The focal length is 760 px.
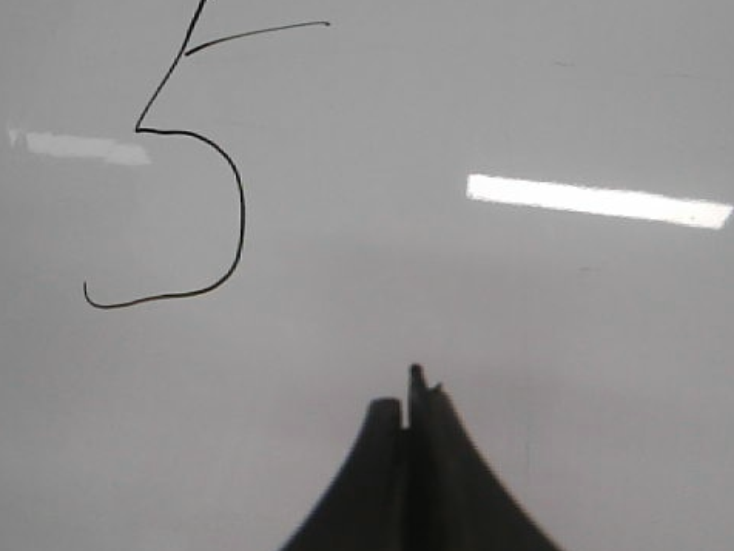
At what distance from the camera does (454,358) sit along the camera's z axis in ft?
1.272

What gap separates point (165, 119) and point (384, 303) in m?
0.155

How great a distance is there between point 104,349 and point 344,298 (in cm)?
13.8

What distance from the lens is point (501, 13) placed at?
374mm

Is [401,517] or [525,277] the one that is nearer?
[401,517]

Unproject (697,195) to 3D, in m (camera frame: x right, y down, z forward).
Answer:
(0.159, -0.039, 0.360)

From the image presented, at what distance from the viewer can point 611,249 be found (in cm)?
36.9

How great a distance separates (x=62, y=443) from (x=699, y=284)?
34.7 centimetres

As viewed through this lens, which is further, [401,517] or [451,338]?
[451,338]

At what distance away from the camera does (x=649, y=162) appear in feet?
1.192

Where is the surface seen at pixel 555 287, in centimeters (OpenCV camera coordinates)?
(9.4, 0.6, 37.6)

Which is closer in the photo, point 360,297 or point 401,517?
point 401,517

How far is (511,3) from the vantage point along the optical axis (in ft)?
1.222

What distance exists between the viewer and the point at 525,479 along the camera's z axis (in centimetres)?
38.4

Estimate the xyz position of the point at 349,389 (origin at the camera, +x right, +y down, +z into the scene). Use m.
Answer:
(-0.009, 0.059, 0.400)

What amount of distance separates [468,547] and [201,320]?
354 mm

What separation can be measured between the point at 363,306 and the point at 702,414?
0.174 meters

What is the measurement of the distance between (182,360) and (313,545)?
355 millimetres

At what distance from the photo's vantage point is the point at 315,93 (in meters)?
0.396

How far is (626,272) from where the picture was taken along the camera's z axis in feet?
1.208

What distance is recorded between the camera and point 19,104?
0.430 meters

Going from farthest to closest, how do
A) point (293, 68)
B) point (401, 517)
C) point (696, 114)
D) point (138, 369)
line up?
1. point (138, 369)
2. point (293, 68)
3. point (696, 114)
4. point (401, 517)

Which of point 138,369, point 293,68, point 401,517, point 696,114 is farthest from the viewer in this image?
point 138,369
